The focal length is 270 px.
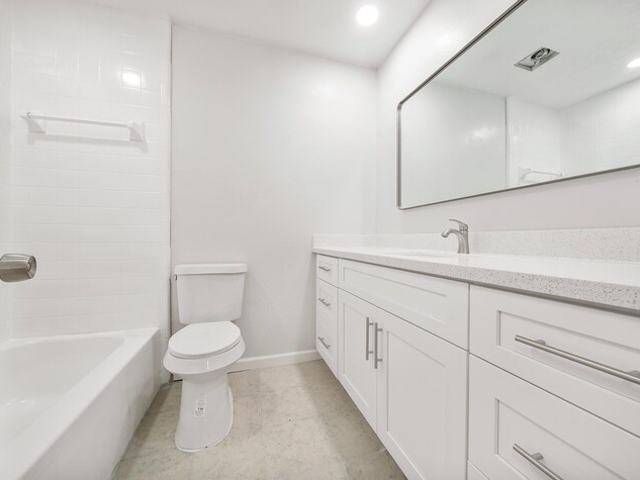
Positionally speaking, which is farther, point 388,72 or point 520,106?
point 388,72

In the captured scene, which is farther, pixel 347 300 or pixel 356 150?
pixel 356 150

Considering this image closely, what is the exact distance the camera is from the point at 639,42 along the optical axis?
771 mm

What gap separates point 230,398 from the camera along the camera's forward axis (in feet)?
4.46

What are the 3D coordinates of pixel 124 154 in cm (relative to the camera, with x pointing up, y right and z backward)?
(50, -113, -156)

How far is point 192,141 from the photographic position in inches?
67.7

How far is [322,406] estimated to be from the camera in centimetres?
144

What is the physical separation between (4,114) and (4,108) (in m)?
0.03

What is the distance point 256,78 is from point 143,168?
3.14 ft

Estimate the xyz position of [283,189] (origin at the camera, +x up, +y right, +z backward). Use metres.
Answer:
(0.36, -0.26, -1.89)

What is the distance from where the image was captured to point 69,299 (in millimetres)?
1475

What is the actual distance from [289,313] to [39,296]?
139cm

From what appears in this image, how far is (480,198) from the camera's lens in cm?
125

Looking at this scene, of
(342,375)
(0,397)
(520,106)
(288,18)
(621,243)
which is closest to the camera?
(0,397)

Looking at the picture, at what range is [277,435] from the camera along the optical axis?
1.23m

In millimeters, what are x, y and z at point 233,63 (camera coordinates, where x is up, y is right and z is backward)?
(1194, -585, -1801)

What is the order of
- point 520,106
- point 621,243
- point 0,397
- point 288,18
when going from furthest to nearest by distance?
1. point 288,18
2. point 520,106
3. point 621,243
4. point 0,397

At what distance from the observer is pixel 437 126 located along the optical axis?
4.98ft

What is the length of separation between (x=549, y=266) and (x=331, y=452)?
43.3 inches

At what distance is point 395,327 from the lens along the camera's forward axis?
0.94 m

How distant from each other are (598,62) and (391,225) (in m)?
1.21

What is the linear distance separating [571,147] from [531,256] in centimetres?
40

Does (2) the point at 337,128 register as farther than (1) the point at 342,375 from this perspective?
Yes
